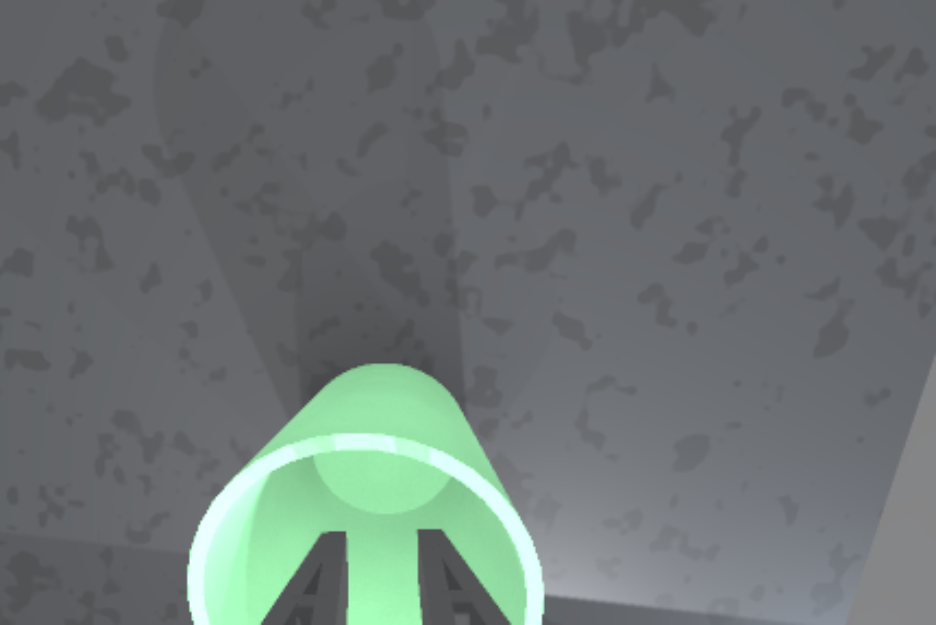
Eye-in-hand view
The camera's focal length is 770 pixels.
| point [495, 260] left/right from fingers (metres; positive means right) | +0.030 |
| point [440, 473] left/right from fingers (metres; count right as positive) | +0.017 |
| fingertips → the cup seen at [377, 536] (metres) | 0.078 |
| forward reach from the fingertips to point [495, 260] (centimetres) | 8.1 |
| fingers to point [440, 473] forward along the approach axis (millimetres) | 80 |
